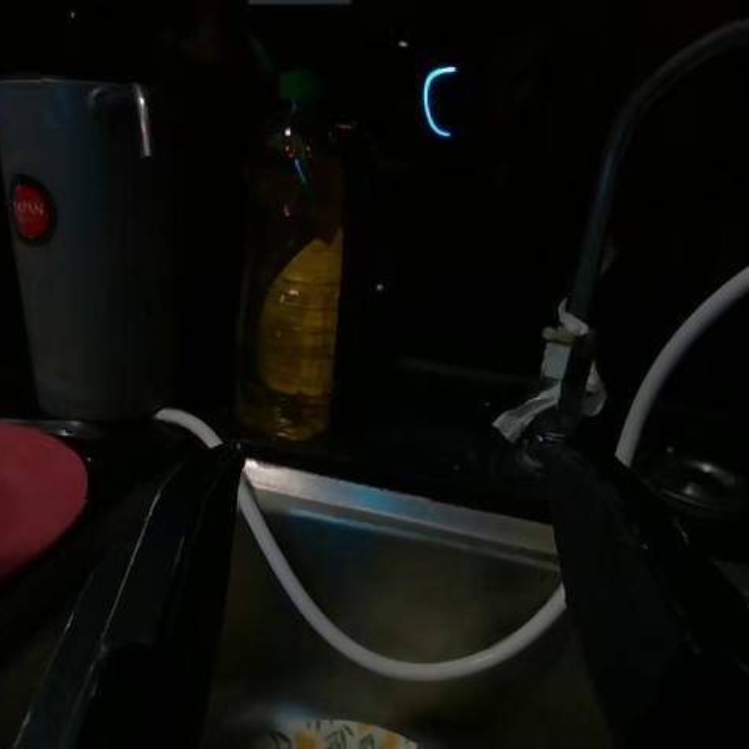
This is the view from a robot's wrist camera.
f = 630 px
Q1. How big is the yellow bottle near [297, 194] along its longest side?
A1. Around 25.9 centimeters

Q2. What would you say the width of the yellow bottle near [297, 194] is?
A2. Around 7.0 centimeters

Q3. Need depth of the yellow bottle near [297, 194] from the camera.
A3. Around 43.1 centimeters

